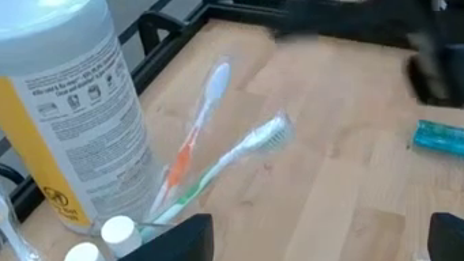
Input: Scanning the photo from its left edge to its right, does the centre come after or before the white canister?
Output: after
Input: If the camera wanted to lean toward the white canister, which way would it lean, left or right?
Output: left
